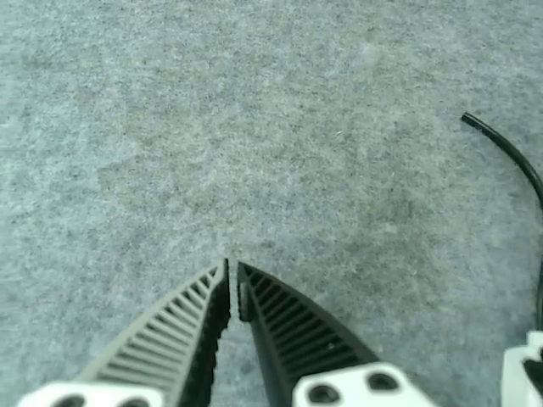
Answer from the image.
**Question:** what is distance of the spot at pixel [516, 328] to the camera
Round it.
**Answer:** Its depth is about 17 cm.

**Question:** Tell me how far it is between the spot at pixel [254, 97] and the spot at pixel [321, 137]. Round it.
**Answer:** The distance is about 4 cm.

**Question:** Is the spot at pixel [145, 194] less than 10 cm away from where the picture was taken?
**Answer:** no

